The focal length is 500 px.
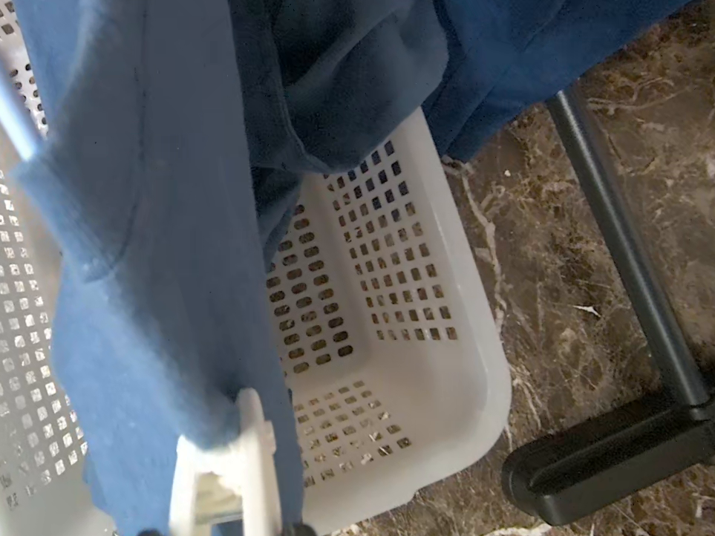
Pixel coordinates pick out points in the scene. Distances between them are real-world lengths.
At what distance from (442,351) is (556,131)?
0.19 m

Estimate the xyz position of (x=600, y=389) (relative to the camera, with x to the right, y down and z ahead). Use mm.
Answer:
(155, 77, 394)

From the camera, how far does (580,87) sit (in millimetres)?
366

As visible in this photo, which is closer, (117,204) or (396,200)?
(117,204)

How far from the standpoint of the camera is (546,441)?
0.38m

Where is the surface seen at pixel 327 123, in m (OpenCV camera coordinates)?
(-0.018, -0.071, 0.267)

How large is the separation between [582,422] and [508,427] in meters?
0.05

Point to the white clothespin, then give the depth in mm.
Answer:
(258, 444), 96 mm

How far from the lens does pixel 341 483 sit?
0.24 meters

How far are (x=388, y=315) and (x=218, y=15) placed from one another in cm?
23.7

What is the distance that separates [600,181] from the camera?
364 millimetres

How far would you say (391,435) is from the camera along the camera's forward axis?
0.891 ft

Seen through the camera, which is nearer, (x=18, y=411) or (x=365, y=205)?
(x=18, y=411)

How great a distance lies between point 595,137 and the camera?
0.36 metres

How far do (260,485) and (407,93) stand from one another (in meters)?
0.20

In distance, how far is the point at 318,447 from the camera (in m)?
0.27

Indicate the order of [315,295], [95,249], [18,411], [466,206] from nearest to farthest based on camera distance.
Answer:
[95,249]
[18,411]
[315,295]
[466,206]

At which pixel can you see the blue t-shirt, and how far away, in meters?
(130, 136), 0.075 meters

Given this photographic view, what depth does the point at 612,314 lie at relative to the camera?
400 millimetres
